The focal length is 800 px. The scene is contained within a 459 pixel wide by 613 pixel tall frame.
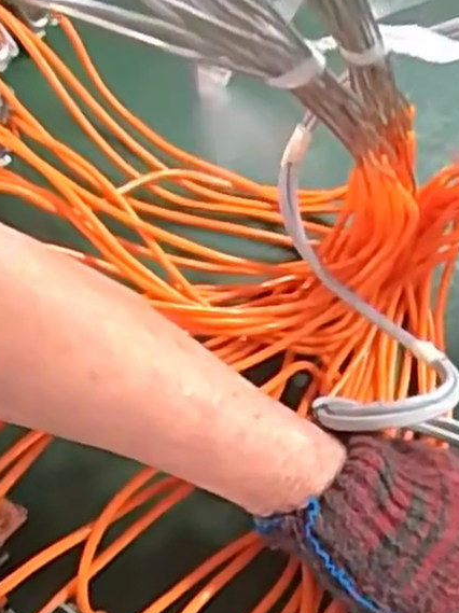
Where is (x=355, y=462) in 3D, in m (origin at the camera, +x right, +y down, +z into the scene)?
(0.048, 0.060, 0.308)

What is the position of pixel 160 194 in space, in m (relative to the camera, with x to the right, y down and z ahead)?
(-0.040, -0.062, 0.456)

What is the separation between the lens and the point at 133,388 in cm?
29.4

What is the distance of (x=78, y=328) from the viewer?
29.3 cm

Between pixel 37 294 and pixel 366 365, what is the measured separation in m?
0.208

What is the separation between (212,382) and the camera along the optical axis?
0.310 meters

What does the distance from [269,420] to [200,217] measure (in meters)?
0.171

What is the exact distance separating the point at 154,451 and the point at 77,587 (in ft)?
0.253

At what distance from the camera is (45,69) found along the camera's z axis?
0.444 meters

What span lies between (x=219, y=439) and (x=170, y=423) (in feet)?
0.064

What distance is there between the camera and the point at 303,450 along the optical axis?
31.2cm

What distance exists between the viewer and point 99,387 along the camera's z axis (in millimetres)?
290

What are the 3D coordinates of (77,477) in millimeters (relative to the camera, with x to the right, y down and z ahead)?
(-77, 87, 398)

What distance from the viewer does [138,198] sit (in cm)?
45.0

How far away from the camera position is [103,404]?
29.5cm

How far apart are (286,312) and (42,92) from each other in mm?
210

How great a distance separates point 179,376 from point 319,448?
0.063m

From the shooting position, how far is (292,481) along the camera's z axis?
30.6 centimetres
